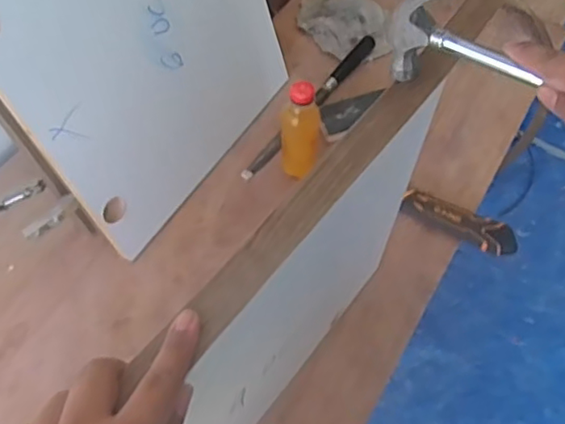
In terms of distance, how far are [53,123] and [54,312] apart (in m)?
0.27

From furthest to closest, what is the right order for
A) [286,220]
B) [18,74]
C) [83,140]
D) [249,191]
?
[249,191], [83,140], [18,74], [286,220]

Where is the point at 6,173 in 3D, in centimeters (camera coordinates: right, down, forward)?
(-40.9, -6.0, 90.9)

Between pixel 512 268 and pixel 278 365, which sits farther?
pixel 512 268

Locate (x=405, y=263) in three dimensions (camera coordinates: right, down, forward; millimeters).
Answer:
(163, 66, 816)

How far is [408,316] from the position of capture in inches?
30.98

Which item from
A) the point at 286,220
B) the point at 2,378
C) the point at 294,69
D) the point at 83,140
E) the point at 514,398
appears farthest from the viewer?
the point at 514,398

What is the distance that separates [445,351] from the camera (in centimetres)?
139.7

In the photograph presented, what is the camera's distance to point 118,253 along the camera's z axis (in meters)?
0.82

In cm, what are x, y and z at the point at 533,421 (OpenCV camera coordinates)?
(53.1, 43.8, 133.6)

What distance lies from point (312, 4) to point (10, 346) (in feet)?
2.29

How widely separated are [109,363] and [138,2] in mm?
460

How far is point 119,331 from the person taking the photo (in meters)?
0.79

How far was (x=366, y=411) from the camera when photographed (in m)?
0.74

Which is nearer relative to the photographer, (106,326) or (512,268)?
(106,326)

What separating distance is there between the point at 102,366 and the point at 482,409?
1174 mm

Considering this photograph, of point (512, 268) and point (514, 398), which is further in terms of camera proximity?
point (512, 268)

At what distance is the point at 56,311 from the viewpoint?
2.620ft

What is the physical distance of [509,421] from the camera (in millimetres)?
1345

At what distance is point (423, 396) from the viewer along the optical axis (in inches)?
53.16

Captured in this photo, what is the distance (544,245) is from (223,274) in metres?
1.34

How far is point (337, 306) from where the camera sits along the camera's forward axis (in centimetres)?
77.1

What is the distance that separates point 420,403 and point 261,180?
0.72m
